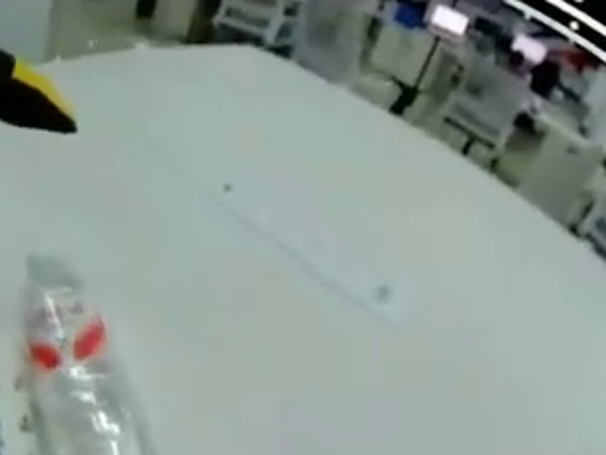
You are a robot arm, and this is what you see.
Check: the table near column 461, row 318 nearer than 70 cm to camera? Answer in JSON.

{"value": true}

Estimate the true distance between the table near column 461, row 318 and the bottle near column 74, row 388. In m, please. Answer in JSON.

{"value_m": 0.357}

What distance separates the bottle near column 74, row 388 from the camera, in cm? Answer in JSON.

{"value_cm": 17.7}

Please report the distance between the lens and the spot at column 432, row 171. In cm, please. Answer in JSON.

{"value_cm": 71.9}

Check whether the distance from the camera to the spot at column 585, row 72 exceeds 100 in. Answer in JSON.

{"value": true}

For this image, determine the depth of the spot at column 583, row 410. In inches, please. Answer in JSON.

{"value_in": 13.5}

